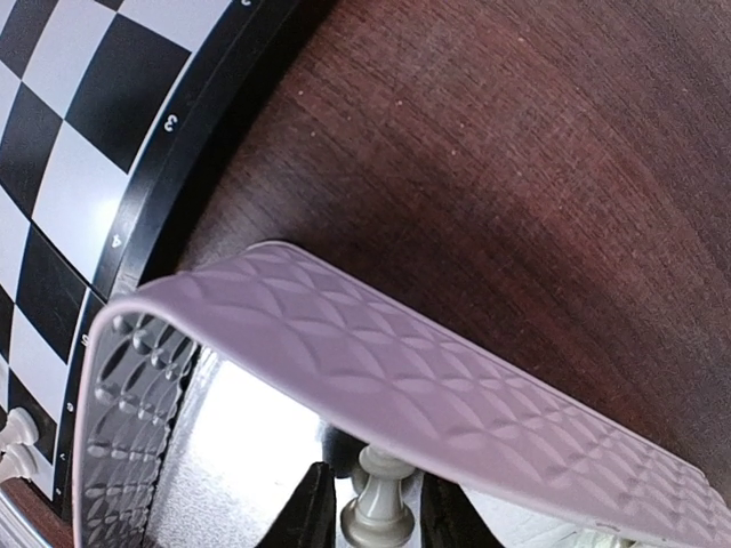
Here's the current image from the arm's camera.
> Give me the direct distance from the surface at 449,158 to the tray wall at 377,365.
4.9 cm
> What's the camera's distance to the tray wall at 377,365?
5.6 cm
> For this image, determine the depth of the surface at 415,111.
8.0 cm
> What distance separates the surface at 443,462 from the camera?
4.1 cm
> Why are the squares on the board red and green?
The squares on the board are actually black and white.
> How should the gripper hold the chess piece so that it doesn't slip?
Gently, around its narrow middle.
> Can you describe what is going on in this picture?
A wrist or hand-held camera looks down at a dark wooden surface, with a black gripper reaching toward a pale chess piece. The piece is by a pinkish-purple container with a textured pattern on its sides. Part of a black and white checkered board is visible on the left.
